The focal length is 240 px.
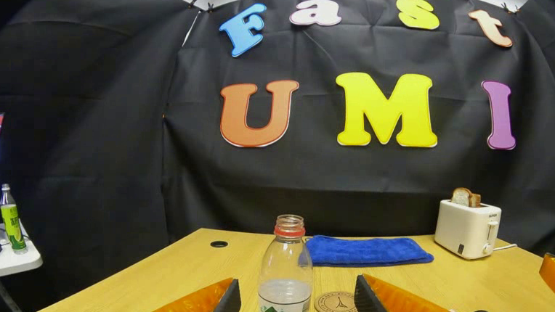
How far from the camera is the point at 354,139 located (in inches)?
27.04

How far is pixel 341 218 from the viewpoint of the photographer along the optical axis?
67.3cm

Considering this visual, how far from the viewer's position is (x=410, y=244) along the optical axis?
1.644ft

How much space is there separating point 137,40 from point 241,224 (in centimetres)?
96.8

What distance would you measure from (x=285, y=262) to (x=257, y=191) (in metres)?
0.57

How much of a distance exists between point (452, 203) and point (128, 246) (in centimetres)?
107.4

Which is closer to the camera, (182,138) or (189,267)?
(189,267)

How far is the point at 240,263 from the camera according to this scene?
481 millimetres

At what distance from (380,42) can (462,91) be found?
355mm

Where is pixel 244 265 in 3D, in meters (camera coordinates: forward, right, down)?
(0.468, -0.081, 0.279)

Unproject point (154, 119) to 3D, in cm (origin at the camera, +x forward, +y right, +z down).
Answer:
(81.9, -48.5, -17.8)

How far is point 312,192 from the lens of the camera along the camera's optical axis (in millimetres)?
695

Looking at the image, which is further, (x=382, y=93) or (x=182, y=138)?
(x=182, y=138)

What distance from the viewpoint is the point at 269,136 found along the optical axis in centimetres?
76.7

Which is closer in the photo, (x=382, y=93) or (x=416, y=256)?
(x=416, y=256)

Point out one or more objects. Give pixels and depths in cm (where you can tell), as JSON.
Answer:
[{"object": "folded blue towel", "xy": [367, 251], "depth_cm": 48.7}, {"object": "clear water bottle", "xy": [285, 286]}, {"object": "green bottle", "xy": [9, 218]}, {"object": "wooden table", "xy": [142, 283], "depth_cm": 33.5}, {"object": "white toaster", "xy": [466, 228], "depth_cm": 41.0}, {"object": "round cork coaster", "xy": [336, 304], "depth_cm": 28.3}]

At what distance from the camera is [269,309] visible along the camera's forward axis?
0.567ft

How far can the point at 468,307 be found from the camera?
20.2cm
